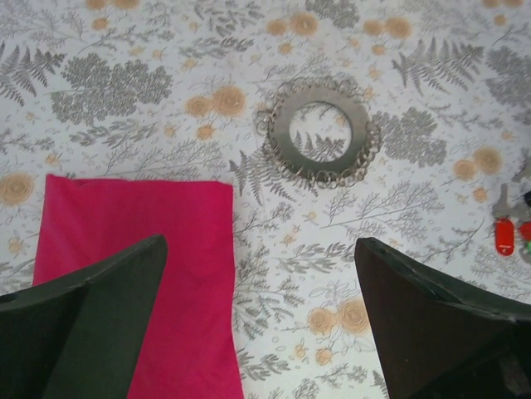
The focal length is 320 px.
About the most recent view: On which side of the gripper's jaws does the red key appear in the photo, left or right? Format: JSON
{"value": "right"}
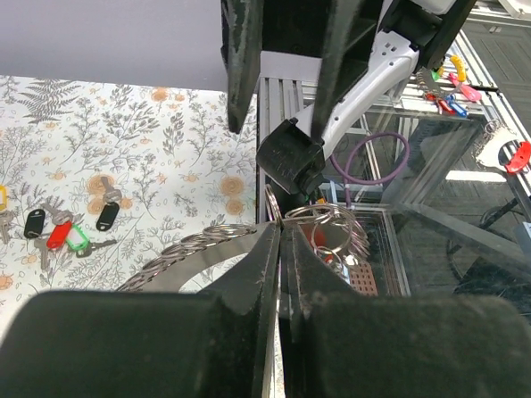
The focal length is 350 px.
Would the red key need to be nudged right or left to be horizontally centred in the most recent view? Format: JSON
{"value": "right"}
